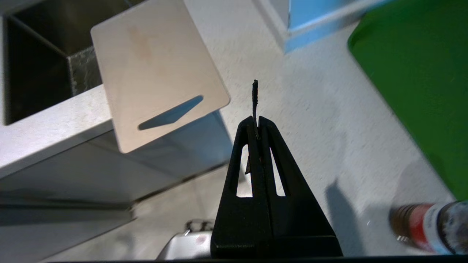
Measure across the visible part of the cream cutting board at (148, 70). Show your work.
Physical size ≈ 26.0 cm
Opposite edges: (105, 91), (204, 44)
Size in pixels = √((204 - 105)² + (91 - 44)²) = 110 px
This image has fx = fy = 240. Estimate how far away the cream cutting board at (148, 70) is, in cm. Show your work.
Depth = focal length × physical size / size in pixels = 240 × 26.0 / 110 = 56.7 cm
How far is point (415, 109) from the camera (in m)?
0.421
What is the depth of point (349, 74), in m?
0.468
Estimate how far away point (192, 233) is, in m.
0.985
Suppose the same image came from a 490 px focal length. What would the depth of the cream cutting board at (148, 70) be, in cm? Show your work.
Depth = focal length × physical size / size in pixels = 490 × 26.0 / 110 = 115.8 cm
